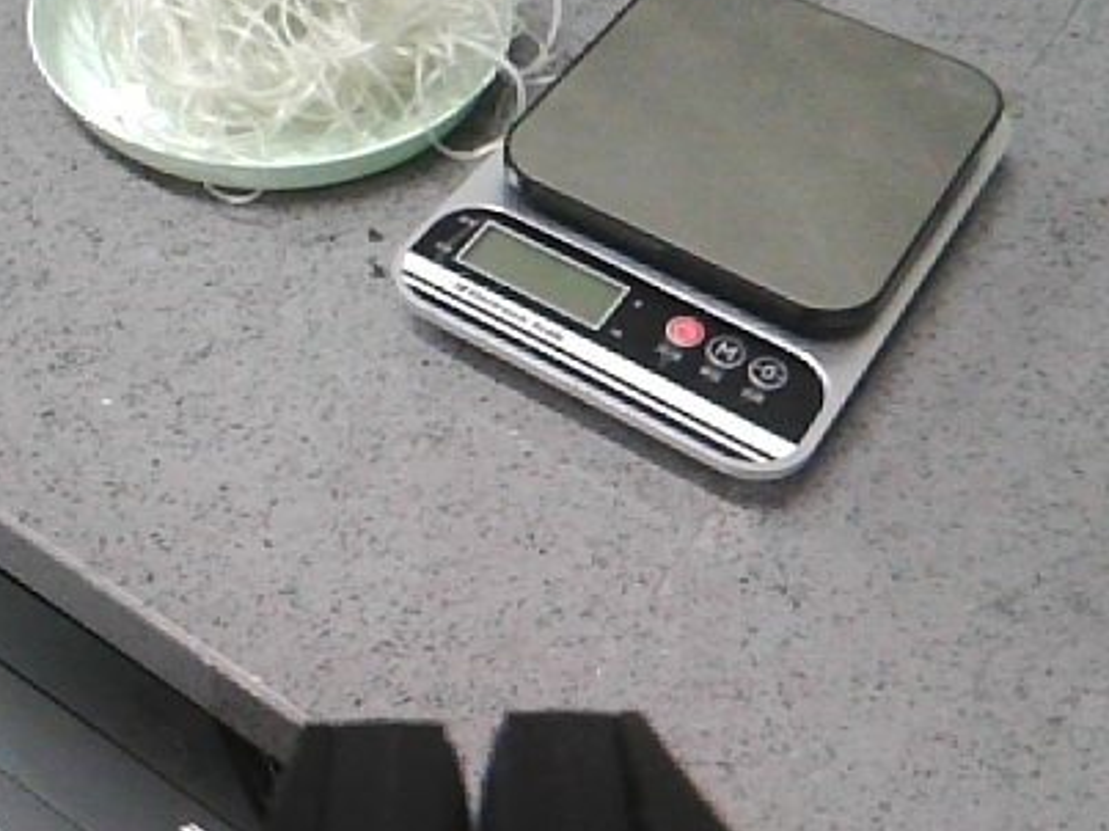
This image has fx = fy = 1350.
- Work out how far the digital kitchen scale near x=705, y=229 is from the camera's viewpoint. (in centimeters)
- 43.3 cm.
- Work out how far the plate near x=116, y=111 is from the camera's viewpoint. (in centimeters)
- 49.5 cm.
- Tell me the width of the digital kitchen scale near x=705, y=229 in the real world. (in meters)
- 0.141 m.
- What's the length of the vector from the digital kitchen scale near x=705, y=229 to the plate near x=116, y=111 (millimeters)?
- 218 mm.
